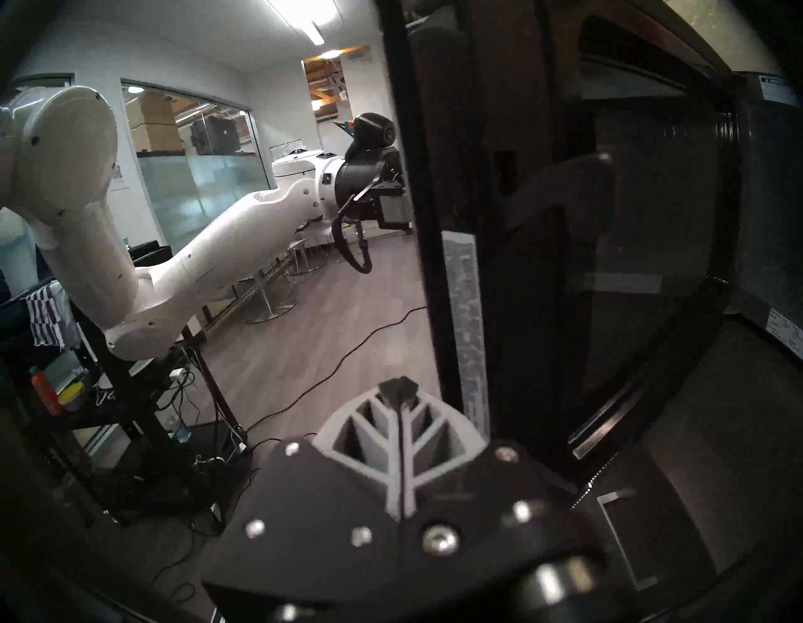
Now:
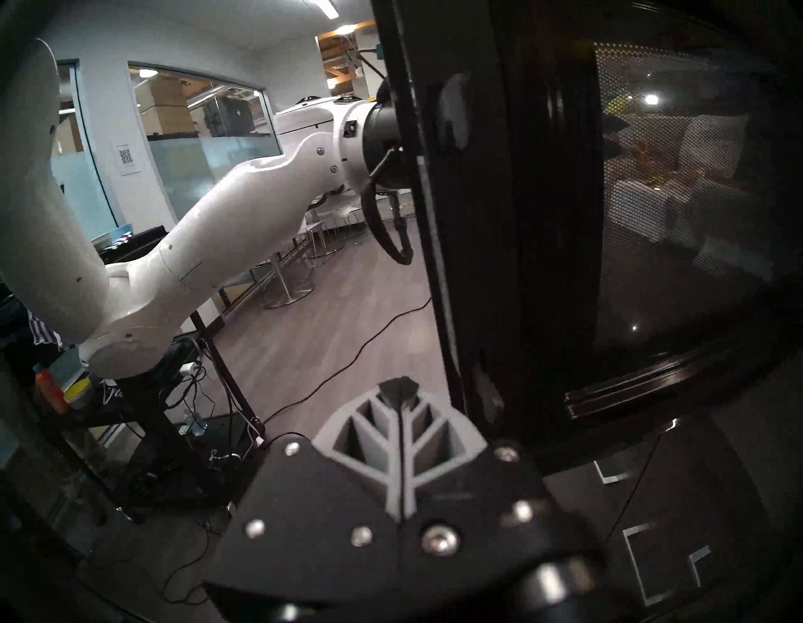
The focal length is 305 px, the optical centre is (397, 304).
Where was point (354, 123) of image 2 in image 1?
[329, 175]
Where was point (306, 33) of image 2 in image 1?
[293, 57]
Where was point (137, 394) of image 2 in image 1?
[130, 397]
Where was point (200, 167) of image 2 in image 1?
[186, 185]
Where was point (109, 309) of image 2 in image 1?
[137, 302]
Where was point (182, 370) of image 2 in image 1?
[172, 375]
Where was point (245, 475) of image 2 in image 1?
[232, 479]
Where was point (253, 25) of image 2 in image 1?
[241, 47]
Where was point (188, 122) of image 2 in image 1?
[176, 141]
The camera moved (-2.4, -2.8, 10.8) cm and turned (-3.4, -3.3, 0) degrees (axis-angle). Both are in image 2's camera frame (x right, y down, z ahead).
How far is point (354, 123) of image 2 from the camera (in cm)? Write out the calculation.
In image 1: (329, 175)
Lens distortion: small
Without the rotation = (329, 175) rotated by (3.4, 3.3, 0) degrees = (346, 155)
Shift in y = 155 − 123 = 32 px
Pixels from centre = 155 − 304 = -149 px
Depth = (focal length × move down − pixels from centre × move ahead) / shift = (305 × (-2.8) − (-149) × 10.8) / 32 = (-854 − (-1609.2)) / 32 = 755.2 / 32 = 23.6 cm
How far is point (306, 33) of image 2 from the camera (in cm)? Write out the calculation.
In image 1: (293, 57)
Lens distortion: too large to triangulate
Depth ≈ 361.4 cm
